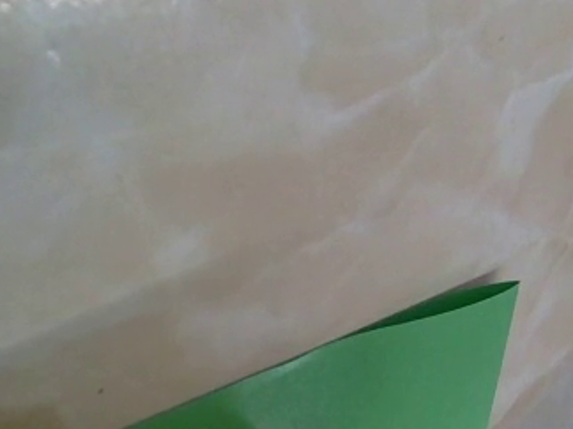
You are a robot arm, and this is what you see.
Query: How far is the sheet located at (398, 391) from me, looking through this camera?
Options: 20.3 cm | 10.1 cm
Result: 10.1 cm
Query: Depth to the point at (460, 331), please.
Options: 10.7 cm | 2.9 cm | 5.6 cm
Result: 10.7 cm
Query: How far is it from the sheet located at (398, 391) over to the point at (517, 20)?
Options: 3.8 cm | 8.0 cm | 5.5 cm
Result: 5.5 cm
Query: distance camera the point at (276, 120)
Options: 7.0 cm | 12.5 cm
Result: 7.0 cm
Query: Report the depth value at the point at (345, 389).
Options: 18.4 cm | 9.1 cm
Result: 9.1 cm
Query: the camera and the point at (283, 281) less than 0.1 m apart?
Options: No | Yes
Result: Yes
